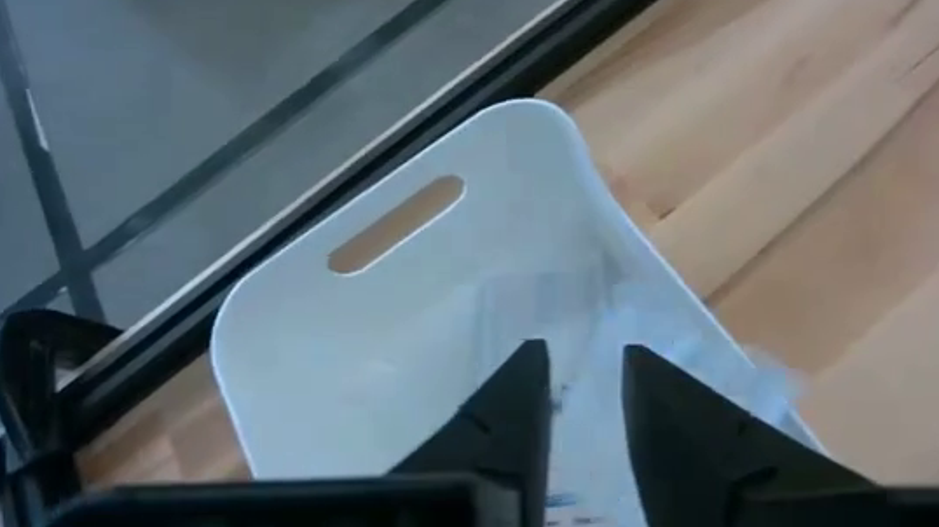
Check whether the end effector's approach axis comes within 2 inches of the blue-printed packet located at 585,526. Return a boolean.
false
from the fingertips, is the white tray located at 412,299 under 7.2 inches away
Return a boolean.
true
Ignoring left-right and up-down, how far ahead of the fingers along the gripper's pointing direction is the blue-printed packet located at 585,526 (inches)?
2.6
